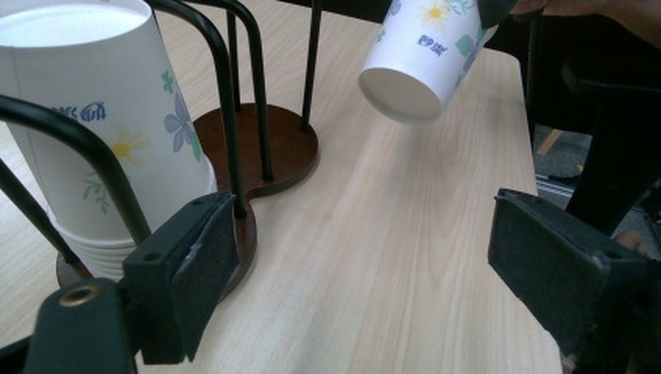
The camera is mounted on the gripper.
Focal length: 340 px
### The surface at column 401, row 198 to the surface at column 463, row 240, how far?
approximately 5.3cm

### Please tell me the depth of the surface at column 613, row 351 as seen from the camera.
approximately 6.4cm

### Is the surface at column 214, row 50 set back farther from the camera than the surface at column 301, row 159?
no

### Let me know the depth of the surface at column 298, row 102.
approximately 33.6cm

